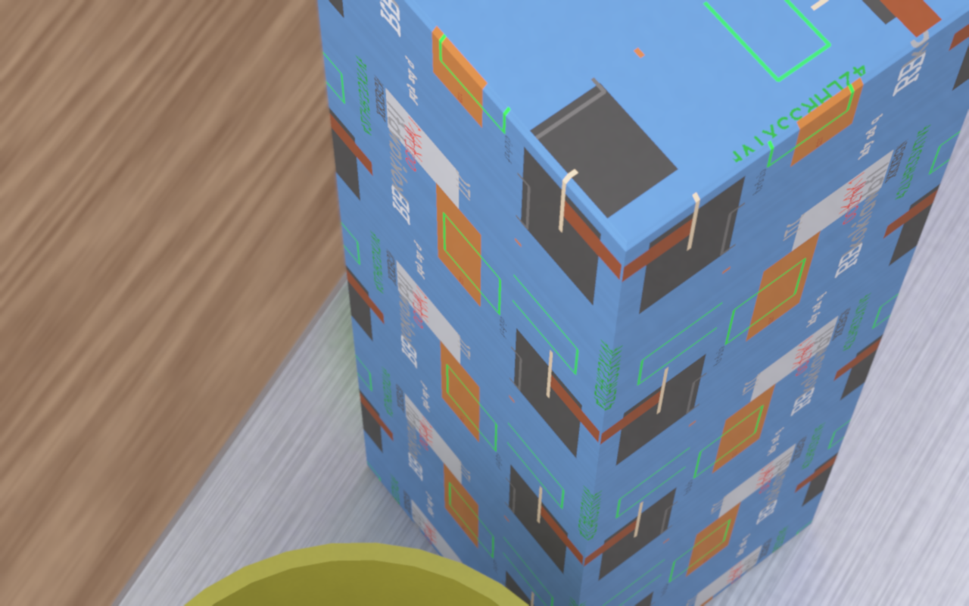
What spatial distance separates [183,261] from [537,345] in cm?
112.8

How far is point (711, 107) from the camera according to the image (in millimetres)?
308

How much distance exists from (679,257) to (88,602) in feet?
3.624

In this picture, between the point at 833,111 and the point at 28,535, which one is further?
the point at 28,535

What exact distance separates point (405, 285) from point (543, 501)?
44 mm

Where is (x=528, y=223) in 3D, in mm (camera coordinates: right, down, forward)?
(6, -11, 326)

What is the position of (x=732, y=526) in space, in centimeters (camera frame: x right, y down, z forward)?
(4.7, 4.3, 46.3)

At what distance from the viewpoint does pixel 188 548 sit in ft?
1.669

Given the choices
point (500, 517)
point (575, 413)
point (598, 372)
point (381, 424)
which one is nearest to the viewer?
point (598, 372)

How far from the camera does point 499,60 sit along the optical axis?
31.1cm

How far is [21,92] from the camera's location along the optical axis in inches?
59.71

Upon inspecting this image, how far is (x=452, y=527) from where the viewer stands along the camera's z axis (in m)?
0.481

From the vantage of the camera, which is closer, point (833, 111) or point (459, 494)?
point (833, 111)

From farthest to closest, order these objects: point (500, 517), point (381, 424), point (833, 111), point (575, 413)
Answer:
point (381, 424)
point (500, 517)
point (575, 413)
point (833, 111)

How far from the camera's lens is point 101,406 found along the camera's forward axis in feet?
4.684

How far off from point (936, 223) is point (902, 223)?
0.562 feet

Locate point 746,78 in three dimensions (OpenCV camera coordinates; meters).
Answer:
(0.033, -0.029, 0.310)

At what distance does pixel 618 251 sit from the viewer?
0.992 feet

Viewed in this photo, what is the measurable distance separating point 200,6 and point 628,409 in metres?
1.223

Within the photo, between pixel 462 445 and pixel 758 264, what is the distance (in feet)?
0.347

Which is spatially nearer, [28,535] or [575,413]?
[575,413]

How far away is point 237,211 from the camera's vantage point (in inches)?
58.35

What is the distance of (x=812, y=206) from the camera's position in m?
0.337
